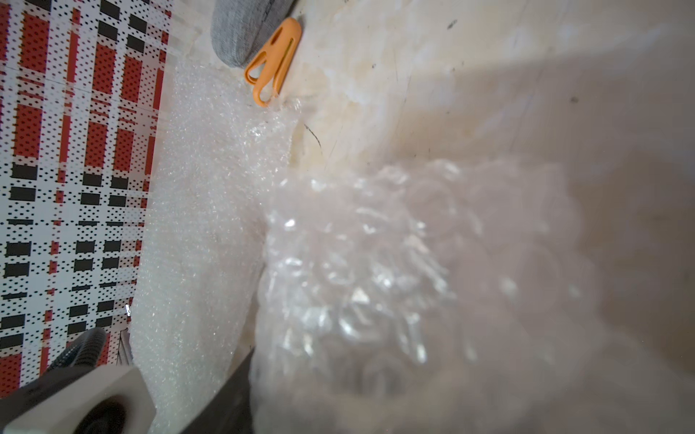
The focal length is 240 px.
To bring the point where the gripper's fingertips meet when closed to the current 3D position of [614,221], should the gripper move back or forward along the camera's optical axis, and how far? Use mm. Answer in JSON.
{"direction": "back", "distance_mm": 21}

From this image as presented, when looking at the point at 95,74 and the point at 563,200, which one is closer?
the point at 563,200

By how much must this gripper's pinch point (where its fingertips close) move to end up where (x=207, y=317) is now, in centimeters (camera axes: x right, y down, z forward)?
(-13.6, 4.2, 13.6)

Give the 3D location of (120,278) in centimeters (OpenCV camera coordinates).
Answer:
(-45.5, 12.1, 48.2)

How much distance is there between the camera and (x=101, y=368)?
10.5 cm

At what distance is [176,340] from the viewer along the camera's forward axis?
0.904 feet

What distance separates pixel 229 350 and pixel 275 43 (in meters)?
0.226

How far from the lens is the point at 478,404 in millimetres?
78

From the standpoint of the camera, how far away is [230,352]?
0.201 meters

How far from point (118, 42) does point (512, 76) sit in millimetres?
599

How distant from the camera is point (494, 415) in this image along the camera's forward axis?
0.077 meters

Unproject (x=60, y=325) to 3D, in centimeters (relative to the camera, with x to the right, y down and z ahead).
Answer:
(-51.1, 18.5, 43.1)

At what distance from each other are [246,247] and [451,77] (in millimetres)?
174

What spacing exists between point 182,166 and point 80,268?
1.113 ft

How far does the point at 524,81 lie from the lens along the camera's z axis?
90 millimetres

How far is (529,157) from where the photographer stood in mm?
88

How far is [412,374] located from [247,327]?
0.494 ft

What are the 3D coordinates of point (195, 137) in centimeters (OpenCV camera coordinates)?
(-18.0, -8.2, 28.3)

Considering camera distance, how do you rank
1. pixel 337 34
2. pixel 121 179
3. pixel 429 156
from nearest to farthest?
1. pixel 429 156
2. pixel 337 34
3. pixel 121 179

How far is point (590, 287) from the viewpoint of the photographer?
76 millimetres

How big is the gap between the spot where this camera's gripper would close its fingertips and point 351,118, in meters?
0.111

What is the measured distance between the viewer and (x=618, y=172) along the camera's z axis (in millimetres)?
74

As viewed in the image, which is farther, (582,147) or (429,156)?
(429,156)

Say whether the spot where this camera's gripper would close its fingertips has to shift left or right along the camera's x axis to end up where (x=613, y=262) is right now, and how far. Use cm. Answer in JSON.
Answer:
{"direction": "right", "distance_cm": 7.9}

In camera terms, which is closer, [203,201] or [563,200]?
[563,200]

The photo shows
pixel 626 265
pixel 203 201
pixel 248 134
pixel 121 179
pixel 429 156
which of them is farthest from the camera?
pixel 121 179

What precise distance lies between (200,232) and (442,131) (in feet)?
0.803
